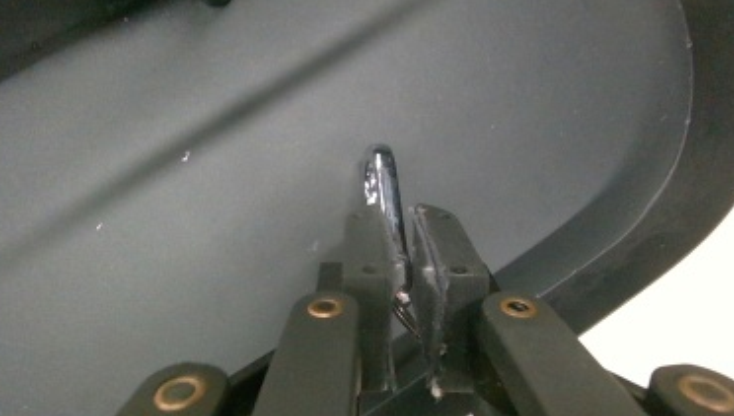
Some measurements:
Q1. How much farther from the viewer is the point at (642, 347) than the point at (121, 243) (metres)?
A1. 0.030

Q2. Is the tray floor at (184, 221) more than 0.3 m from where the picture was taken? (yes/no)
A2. No

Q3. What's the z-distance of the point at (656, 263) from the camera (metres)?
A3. 0.130

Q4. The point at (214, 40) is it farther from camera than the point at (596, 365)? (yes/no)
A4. Yes

